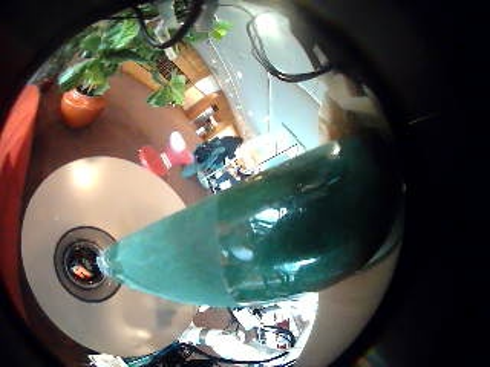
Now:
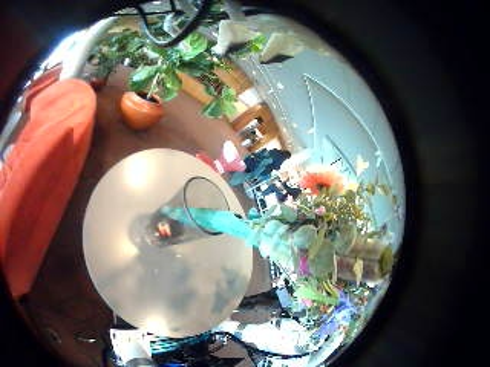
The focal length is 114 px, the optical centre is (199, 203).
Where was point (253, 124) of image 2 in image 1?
[208, 112]
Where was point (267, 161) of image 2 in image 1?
[219, 150]
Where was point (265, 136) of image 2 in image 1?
[220, 124]
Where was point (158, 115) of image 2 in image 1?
[99, 109]
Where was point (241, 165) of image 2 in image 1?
[190, 158]
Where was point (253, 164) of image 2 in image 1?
[205, 154]
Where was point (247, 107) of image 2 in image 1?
[203, 95]
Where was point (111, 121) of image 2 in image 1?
[50, 122]
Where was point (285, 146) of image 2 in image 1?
[239, 133]
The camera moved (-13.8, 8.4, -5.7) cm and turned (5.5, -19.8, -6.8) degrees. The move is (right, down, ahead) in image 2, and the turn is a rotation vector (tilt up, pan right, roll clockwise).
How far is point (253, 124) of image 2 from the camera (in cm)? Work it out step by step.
Same point in image 1: (208, 112)
Lens distortion: too large to triangulate
Depth by eye ≈ 517.1 cm
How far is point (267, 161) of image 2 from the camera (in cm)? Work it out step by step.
Same point in image 1: (219, 150)
Lens distortion: too large to triangulate
Depth by eye ≈ 206.2 cm
